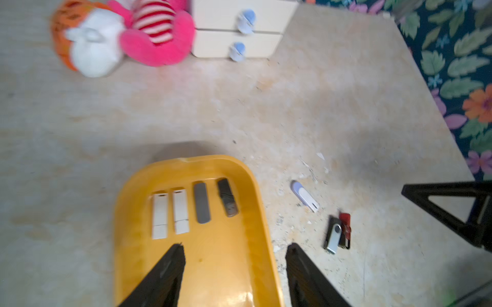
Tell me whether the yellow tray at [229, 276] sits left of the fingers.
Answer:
yes
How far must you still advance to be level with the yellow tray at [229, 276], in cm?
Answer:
The remaining forward travel before the fingers are even with the yellow tray at [229, 276] is 8.1 cm.
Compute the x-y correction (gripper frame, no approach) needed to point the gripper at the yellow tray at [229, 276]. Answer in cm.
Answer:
The in-plane displacement from the gripper axis to the yellow tray at [229, 276] amounts to 1.3 cm to the left and 16.6 cm down.
